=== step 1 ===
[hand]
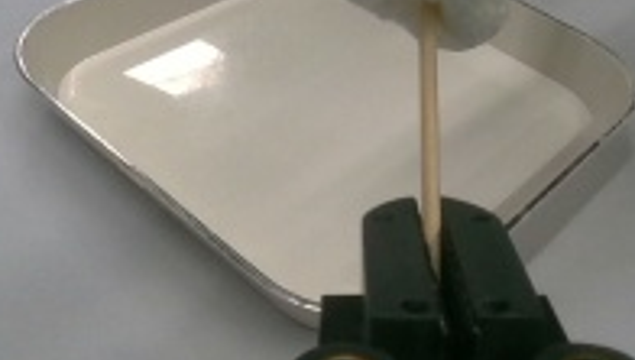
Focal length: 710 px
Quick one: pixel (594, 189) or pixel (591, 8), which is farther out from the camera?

Pixel (591, 8).

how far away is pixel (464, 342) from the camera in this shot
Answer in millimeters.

Around 79 millimeters.

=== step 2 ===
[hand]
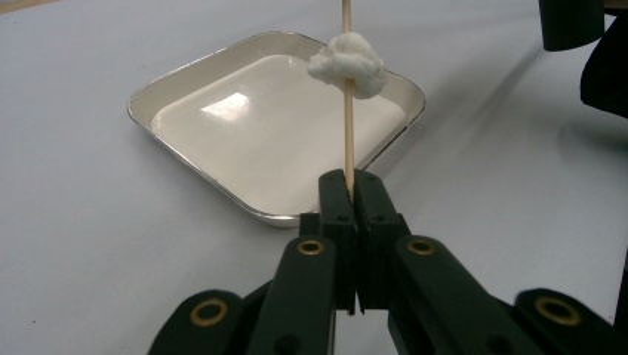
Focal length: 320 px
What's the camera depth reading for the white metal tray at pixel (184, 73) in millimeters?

Around 224 millimeters.

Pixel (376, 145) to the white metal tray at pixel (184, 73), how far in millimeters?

Around 142 millimeters.

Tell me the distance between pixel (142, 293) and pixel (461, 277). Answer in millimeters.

Around 131 millimeters.

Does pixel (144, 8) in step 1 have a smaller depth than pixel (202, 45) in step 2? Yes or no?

Yes.

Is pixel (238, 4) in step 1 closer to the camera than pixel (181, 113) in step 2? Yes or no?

No.

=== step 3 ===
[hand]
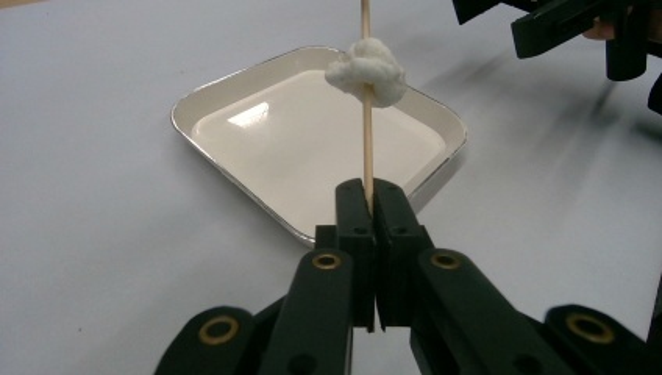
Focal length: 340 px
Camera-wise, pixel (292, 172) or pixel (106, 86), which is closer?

Pixel (292, 172).

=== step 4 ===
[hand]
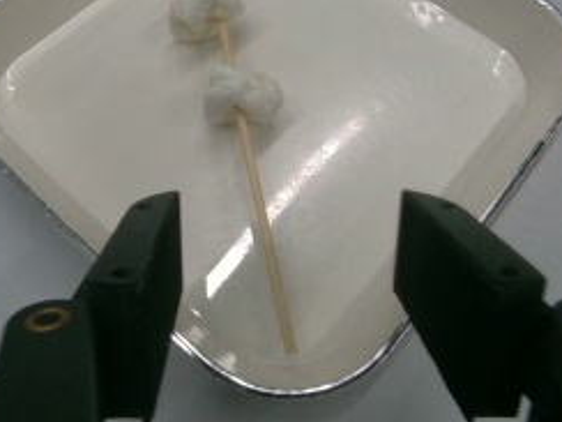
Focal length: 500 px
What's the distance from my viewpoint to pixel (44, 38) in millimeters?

Around 160 millimeters.

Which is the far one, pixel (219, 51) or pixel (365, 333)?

Pixel (219, 51).

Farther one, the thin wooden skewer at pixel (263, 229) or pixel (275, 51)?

Pixel (275, 51).

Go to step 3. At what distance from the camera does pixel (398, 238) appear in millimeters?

Around 76 millimeters.

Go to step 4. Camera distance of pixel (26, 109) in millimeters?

Around 150 millimeters.

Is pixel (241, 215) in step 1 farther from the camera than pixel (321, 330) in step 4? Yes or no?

Yes.

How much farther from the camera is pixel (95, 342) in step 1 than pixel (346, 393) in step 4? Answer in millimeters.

33 millimeters.

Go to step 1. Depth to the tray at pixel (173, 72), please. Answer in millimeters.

Around 232 millimeters.

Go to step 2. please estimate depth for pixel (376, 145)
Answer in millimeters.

Around 203 millimeters.

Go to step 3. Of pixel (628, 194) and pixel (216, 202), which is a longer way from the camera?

Pixel (628, 194).

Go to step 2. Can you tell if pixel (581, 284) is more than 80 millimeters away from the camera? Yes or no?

Yes.

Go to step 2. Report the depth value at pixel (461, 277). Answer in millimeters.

Around 61 millimeters.

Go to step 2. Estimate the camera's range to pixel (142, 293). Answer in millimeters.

Around 138 millimeters.

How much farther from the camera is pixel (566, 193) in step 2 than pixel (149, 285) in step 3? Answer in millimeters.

36 millimeters.

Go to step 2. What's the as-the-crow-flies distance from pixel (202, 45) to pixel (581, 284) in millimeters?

Around 312 millimeters.

